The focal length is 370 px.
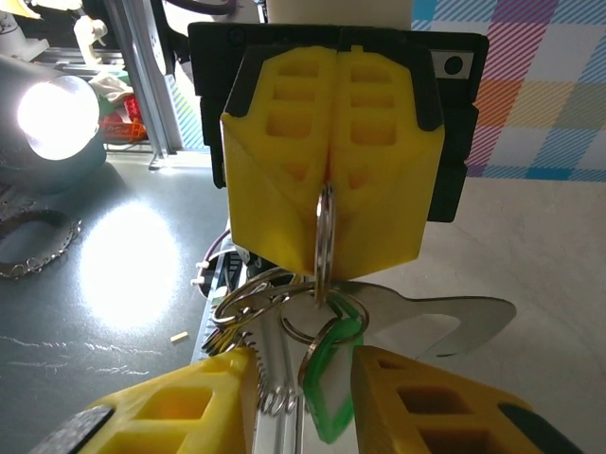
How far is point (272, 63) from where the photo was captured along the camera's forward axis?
0.318ft

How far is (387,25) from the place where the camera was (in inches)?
5.32

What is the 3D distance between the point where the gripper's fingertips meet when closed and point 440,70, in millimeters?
108

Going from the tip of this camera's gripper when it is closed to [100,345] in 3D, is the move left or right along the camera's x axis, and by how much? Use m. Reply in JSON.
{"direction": "left", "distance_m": 0.244}

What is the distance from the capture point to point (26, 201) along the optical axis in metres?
0.63

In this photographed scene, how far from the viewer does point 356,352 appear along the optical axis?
3.36 inches

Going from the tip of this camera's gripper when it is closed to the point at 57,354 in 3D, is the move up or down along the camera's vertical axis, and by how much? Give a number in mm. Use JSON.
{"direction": "down", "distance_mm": 117}

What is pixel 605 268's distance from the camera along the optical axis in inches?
21.43

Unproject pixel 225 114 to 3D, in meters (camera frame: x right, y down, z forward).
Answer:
(-0.016, -0.025, 0.083)

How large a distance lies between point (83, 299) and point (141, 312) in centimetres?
8.6

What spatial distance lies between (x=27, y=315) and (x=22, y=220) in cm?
19.7

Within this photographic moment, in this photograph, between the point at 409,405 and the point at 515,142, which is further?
the point at 515,142

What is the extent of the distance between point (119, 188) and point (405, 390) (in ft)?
2.26

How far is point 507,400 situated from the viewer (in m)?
0.07

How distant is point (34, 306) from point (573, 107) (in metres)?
0.91

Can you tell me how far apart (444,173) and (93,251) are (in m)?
0.56

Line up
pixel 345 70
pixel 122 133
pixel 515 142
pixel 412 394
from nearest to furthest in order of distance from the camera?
pixel 412 394 < pixel 345 70 < pixel 515 142 < pixel 122 133

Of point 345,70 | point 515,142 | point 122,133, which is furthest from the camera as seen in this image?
point 122,133

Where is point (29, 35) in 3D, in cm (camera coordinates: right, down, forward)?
(-74.5, -53.6, 102.3)

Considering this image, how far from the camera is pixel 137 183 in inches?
26.50

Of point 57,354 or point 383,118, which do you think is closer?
point 383,118

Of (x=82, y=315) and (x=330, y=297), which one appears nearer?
(x=330, y=297)

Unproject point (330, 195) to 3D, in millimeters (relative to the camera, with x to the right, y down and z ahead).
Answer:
(6, -6, 67)

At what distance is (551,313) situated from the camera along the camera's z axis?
0.49 metres

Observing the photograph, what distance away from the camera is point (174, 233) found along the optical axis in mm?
586

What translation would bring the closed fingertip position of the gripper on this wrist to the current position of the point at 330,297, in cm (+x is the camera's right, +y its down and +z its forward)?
(0.5, -2.2, -2.0)

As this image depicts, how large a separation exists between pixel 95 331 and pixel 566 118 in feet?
2.73
